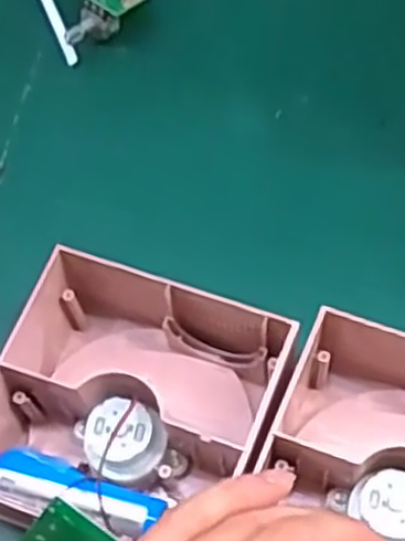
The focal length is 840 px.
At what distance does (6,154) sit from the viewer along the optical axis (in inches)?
16.25

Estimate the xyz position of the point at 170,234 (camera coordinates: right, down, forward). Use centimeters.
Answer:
(-1.4, -1.5, 38.4)

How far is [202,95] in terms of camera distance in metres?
0.418

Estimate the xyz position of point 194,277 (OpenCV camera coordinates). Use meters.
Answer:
(-0.003, 0.004, 0.374)

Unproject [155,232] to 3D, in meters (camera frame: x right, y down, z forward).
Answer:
(-0.021, -0.016, 0.384)

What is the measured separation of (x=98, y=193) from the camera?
39.7cm

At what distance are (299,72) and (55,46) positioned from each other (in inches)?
4.74

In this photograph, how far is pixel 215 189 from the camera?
1.302 ft

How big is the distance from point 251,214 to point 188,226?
1.16 inches

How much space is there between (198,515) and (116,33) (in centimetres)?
26.2

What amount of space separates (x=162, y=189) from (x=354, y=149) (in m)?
0.090

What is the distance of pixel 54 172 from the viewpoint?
40.5cm

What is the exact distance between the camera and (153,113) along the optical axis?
0.416m

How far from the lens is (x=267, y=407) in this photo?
11.51 inches

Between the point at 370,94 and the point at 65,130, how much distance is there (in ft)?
0.473

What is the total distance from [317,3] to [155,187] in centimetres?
12.6

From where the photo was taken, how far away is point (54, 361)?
356 millimetres

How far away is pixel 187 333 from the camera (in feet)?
1.125
